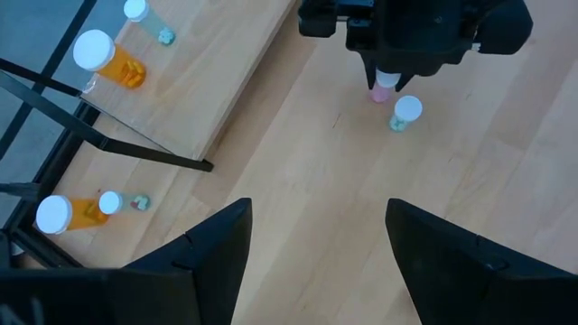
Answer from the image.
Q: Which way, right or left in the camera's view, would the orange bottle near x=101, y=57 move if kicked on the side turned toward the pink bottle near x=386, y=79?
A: left
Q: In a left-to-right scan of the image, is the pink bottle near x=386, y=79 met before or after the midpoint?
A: after
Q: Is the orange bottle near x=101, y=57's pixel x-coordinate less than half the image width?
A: yes
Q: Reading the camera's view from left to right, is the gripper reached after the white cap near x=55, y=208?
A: yes
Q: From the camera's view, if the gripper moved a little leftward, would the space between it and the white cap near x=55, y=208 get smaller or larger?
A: smaller
